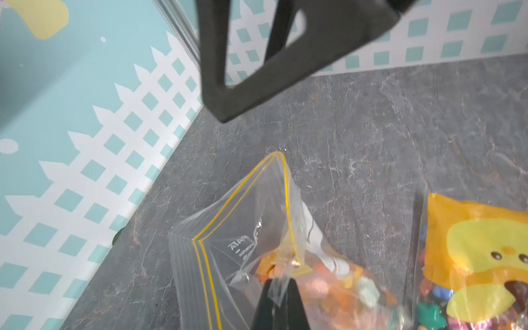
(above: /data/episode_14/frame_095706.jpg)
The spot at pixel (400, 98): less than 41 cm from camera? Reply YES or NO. YES
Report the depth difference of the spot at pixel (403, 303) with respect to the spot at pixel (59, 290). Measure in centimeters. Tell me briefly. -20.7 cm, approximately.
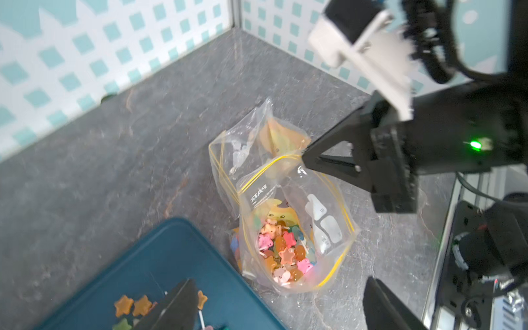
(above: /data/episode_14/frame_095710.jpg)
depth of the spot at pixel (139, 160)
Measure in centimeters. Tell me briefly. Approximately 43.4 cm.
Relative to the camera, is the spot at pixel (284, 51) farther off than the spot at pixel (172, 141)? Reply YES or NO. YES
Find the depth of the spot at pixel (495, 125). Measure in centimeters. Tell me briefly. Roughly 12.2 cm from the viewpoint.
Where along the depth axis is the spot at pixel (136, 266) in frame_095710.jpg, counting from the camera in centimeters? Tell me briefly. About 33.0 cm from the camera.
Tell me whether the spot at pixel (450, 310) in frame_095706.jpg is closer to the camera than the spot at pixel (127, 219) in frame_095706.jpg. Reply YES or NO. YES
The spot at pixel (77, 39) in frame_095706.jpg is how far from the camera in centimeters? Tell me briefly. Maybe 42.9 cm.
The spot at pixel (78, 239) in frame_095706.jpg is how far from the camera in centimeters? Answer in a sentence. The spot at pixel (78, 239) in frame_095706.jpg sits about 41.7 cm away.
